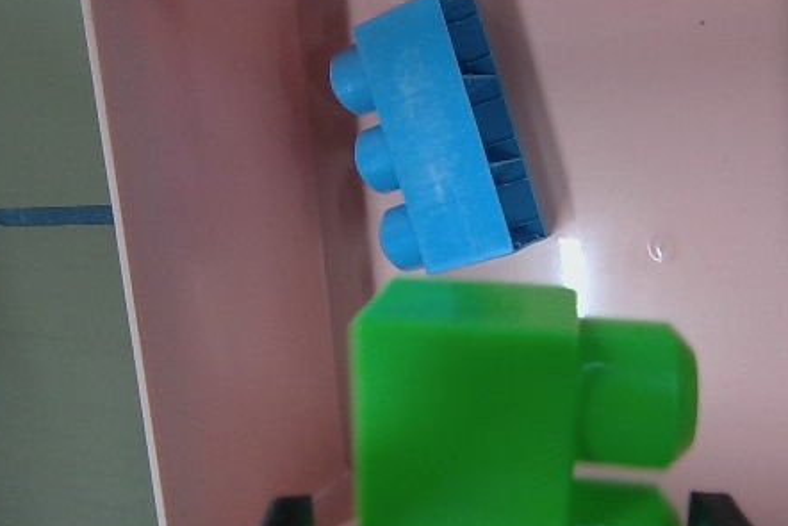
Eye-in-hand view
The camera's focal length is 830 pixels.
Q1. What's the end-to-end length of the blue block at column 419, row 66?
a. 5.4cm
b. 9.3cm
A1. b

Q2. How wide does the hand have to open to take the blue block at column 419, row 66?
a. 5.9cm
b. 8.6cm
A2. a

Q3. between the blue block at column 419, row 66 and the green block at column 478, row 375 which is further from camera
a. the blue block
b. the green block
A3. a

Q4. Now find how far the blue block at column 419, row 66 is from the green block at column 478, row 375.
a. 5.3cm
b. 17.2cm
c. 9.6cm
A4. b

